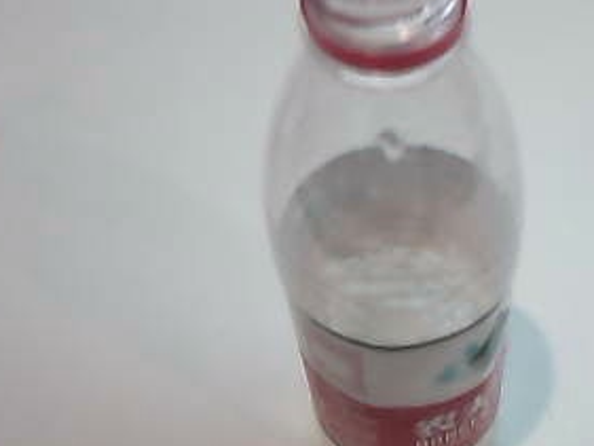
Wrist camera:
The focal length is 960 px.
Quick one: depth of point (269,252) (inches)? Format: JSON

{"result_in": 15.9}

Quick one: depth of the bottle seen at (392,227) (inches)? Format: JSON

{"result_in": 8.7}

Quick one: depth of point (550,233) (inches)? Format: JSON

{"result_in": 15.5}

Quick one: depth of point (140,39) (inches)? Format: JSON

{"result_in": 19.0}

